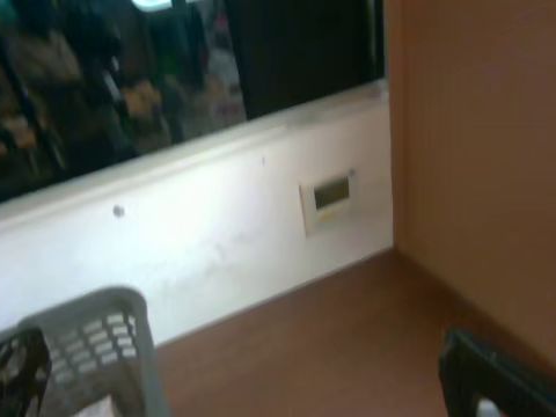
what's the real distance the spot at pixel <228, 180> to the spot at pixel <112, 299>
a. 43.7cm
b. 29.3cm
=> b. 29.3cm
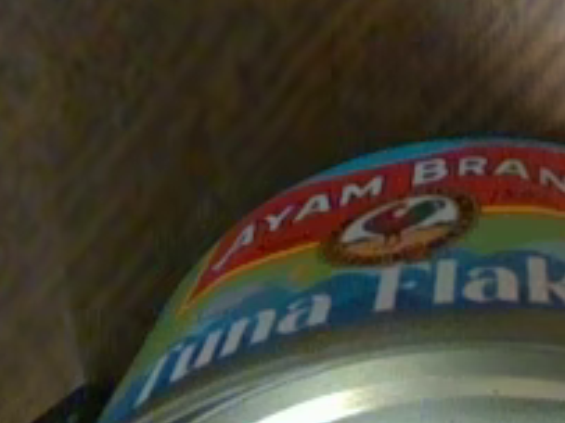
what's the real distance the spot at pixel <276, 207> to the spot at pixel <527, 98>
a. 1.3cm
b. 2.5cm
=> b. 2.5cm
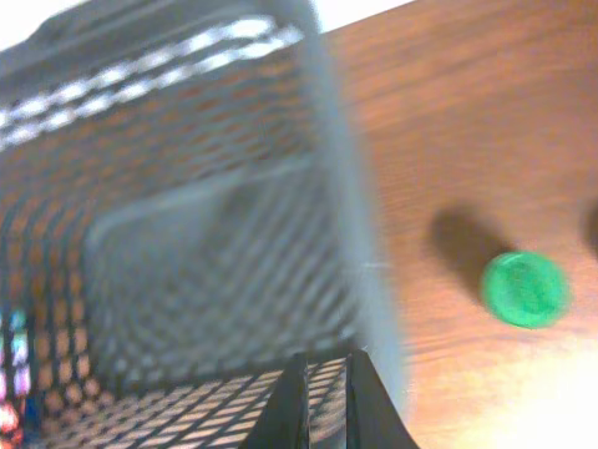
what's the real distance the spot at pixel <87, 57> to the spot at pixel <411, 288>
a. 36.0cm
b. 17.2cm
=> a. 36.0cm
